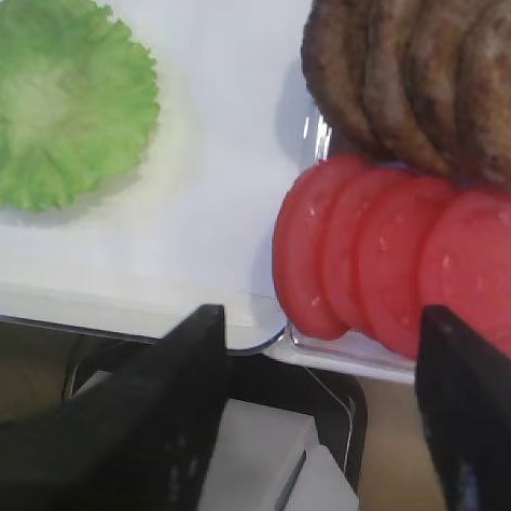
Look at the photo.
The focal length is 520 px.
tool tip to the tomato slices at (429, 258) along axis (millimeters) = 103
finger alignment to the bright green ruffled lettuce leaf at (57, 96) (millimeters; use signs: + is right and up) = -136, +34
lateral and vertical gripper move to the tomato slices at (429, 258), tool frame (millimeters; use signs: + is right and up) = +47, -24
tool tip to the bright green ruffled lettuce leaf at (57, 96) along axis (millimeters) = 177
